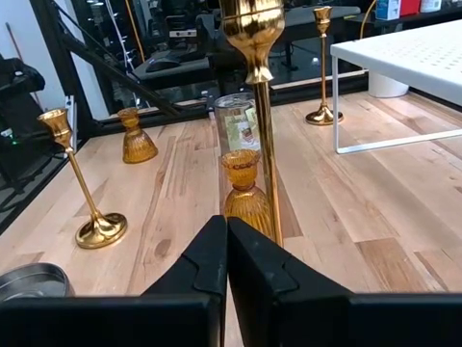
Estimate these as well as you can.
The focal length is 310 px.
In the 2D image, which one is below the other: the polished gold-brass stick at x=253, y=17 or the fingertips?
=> the fingertips
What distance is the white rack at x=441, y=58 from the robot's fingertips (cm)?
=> 26.7cm
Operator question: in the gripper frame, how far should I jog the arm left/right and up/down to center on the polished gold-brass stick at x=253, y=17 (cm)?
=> 0.8cm to the right, 6.9cm up
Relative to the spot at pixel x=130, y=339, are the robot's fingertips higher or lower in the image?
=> higher
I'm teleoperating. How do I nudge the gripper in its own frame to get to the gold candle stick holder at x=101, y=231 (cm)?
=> 13.5cm to the left, 14.9cm down, 24.4cm forward
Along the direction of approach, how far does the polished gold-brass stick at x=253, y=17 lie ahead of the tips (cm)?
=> 2.6cm
